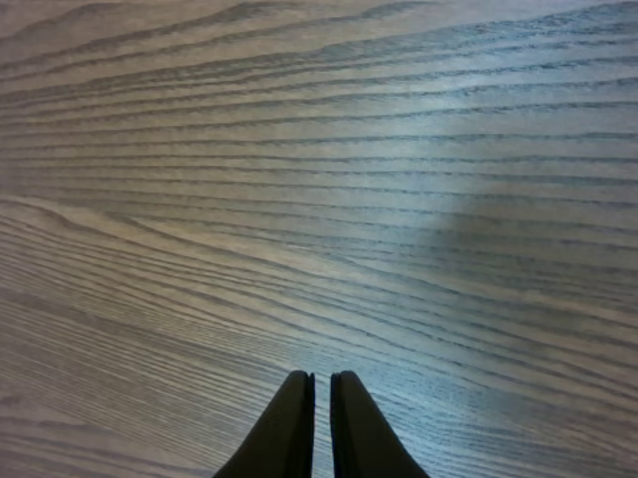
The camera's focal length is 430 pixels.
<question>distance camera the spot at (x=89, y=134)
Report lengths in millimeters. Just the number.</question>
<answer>261</answer>
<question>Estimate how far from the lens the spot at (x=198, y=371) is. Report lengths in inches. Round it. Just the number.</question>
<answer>11</answer>
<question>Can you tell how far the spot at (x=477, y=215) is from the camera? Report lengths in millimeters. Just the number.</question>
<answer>195</answer>
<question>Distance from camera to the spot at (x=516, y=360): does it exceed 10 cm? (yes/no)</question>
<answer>yes</answer>
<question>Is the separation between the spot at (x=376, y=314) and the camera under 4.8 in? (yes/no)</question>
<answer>no</answer>
